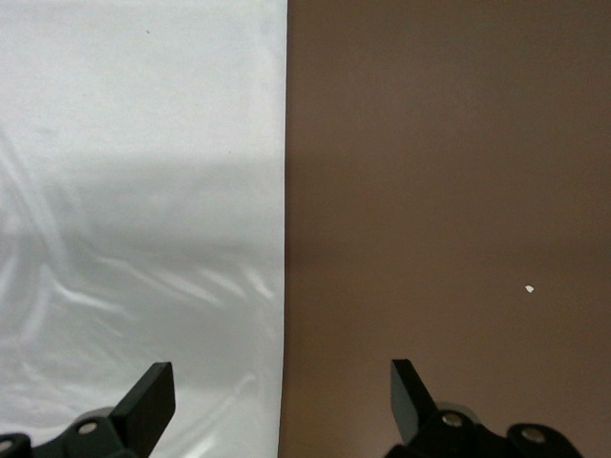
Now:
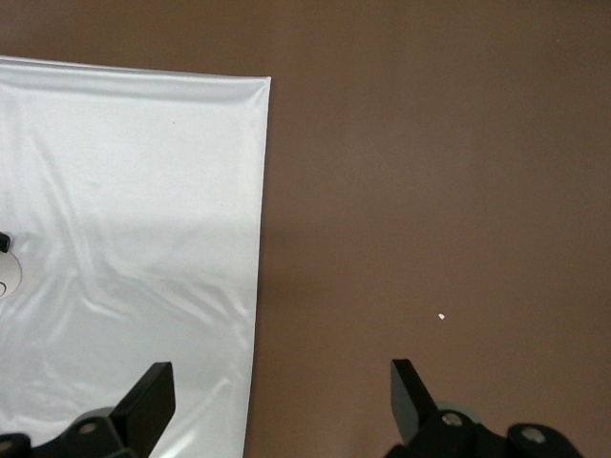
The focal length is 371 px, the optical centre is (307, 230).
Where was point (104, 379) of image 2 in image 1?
[100, 379]
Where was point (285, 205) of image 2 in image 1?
[319, 148]
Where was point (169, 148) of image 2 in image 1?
[146, 72]
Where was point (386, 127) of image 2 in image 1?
[466, 22]
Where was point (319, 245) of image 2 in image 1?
[367, 203]
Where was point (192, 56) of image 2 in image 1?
out of view
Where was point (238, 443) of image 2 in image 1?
[270, 444]
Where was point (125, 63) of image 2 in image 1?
out of view
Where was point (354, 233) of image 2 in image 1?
[416, 183]
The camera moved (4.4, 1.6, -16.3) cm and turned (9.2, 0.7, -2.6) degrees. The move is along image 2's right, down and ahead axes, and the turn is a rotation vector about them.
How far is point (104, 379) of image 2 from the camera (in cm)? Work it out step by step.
Same point in image 1: (100, 379)
Lens distortion: small
Without the rotation = (100, 379) rotated by (-9.2, -0.7, 2.6) degrees = (68, 444)
Shift in y = 444 - 379 = 65 px
Pixels from centre = 444 - 230 = 214 px
Depth = (focal length · move down - pixels from centre · move ahead) / shift = (371 · 1.6 - 214 · (-16.3)) / 65 = (593.6 - (-3488.2)) / 65 = 4081.8 / 65 = 62.8 cm
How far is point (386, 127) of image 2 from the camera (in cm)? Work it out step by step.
Same point in image 1: (466, 22)
Lens distortion: small
Without the rotation = (466, 22) rotated by (-9.2, -0.7, 2.6) degrees = (457, 102)
Shift in x = 457 - 386 = 71 px
Pixels from centre = 457 - 307 = 150 px
Depth = (focal length · move right - pixels from centre · move ahead) / shift = (371 · 4.4 - 150 · (-16.3)) / 71 = (1632.4 - (-2445)) / 71 = 4077.4 / 71 = 57.4 cm
